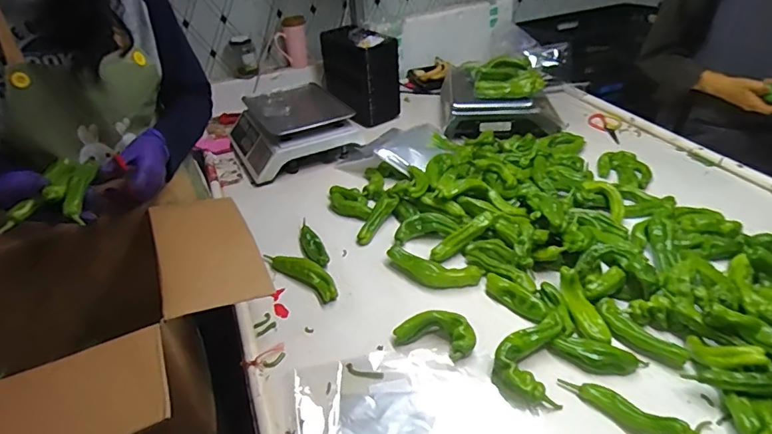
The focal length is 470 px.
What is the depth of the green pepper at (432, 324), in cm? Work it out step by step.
Edges: (396, 326), (475, 347)
True span ≈ 13.4 cm
Apparent span = √((475 - 396)² + (347 - 326)²) = 82 px
Distance = focal length · true span / apparent span = 470 · 13.4 / 82 = 76.8 cm
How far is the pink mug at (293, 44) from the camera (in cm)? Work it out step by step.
Edges: (291, 15), (294, 68)
True span ≈ 17.6 cm
Apparent span = √((294 - 291)² + (68 - 15)²) = 53 px
Distance = focal length · true span / apparent span = 470 · 17.6 / 53 = 156.1 cm
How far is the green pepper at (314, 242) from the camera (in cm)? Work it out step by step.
Edges: (300, 228), (326, 266)
True span ≈ 9.7 cm
Apparent span = √((326 - 300)² + (266 - 228)²) = 46 px
Distance = focal length · true span / apparent span = 470 · 9.7 / 46 = 99.1 cm
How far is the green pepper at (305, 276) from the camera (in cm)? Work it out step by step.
Edges: (264, 255), (332, 301)
True span ≈ 16.2 cm
Apparent span = √((332 - 264)² + (301 - 255)²) = 82 px
Distance = focal length · true span / apparent span = 470 · 16.2 / 82 = 92.9 cm
